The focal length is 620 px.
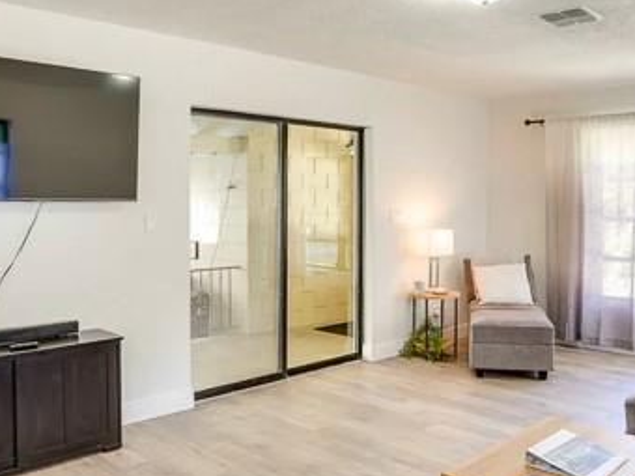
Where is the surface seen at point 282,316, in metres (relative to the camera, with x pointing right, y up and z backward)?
(-0.26, -0.62, -5.08)

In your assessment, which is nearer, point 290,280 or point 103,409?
point 103,409

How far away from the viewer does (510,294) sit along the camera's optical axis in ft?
18.5

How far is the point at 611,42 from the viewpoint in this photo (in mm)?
4057

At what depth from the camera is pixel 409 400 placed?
456cm

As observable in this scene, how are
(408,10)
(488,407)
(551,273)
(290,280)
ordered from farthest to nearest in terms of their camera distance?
(551,273), (290,280), (488,407), (408,10)

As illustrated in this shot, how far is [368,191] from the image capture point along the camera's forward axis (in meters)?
5.60

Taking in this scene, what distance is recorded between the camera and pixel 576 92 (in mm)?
5980

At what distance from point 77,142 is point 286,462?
7.16 ft

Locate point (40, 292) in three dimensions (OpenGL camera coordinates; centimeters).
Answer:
(-160, -30, -380)

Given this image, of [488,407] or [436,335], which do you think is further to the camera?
[436,335]

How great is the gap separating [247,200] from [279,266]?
0.60 metres

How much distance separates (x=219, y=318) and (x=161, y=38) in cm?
207

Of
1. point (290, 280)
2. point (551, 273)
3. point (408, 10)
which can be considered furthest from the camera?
point (551, 273)

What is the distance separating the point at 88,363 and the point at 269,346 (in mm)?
1695

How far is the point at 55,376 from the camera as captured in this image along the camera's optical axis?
356 centimetres

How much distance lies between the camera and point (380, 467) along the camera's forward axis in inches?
136

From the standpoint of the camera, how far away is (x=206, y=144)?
4.56m

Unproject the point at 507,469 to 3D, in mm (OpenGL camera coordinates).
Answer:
(727, -876, -2394)

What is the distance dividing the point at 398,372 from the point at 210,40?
10.1ft

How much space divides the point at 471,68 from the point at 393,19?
160cm

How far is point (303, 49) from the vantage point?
4.48m
